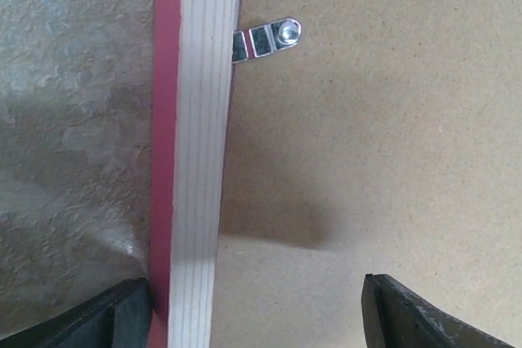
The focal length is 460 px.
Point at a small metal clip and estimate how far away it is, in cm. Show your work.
Pixel: (259, 41)
Endpoints: (233, 48), (300, 30)
Span in pixels = √((300 - 233)² + (48 - 30)²) = 69 px
Real span ≈ 2.0 cm
Depth = focal length · real span / span in pixels = 460 · 2.0 / 69 = 13.3 cm
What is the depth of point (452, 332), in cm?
9.5
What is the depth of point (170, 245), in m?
0.134
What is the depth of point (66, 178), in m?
0.126
